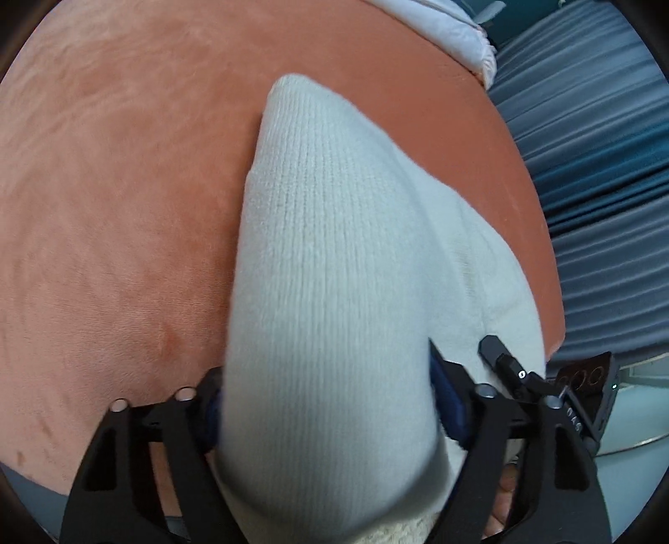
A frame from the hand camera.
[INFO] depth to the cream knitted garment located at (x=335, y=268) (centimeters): 9.6
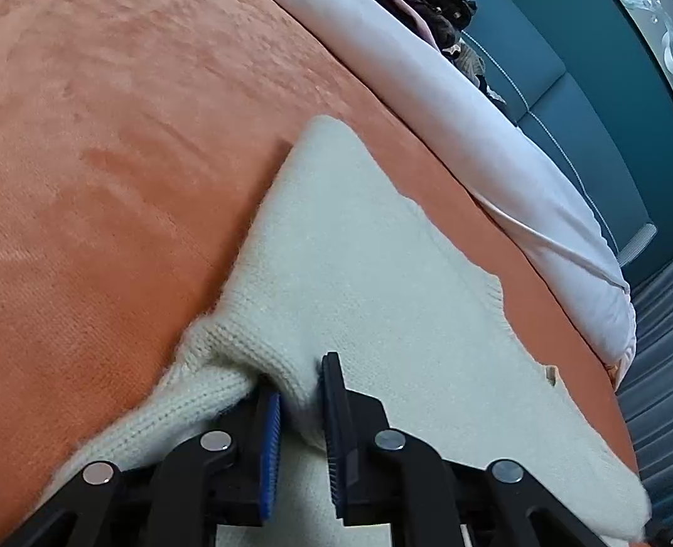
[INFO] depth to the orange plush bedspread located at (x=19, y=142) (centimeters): 10.2
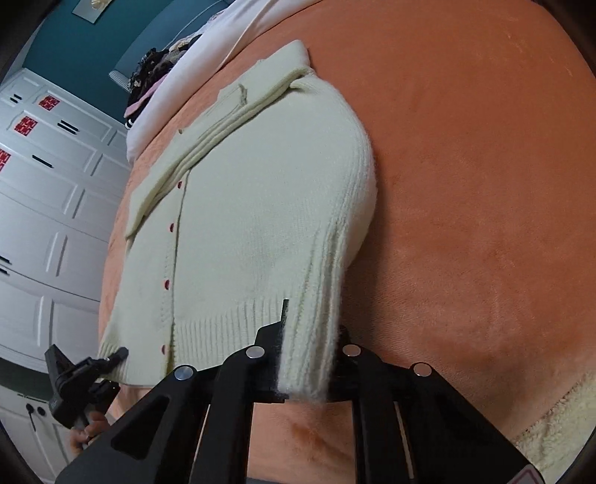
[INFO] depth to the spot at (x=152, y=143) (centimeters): 76.0
